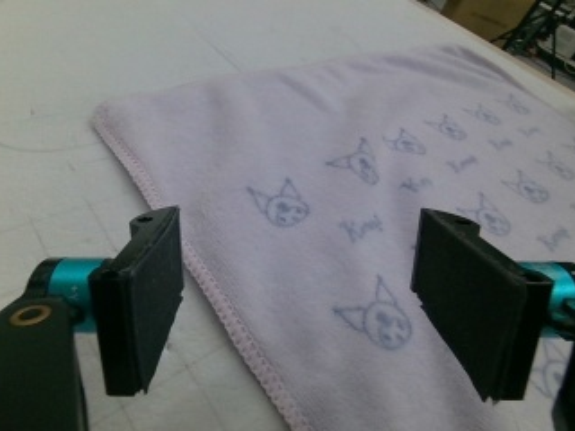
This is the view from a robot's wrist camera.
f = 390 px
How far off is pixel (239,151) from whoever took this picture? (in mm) Approx. 189 mm
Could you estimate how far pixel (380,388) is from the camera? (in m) Approx. 0.13 m
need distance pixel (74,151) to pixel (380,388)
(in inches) Approx. 6 in
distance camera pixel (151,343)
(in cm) Approx. 7 cm
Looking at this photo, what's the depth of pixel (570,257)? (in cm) Approx. 21 cm
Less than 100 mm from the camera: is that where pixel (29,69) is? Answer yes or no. No
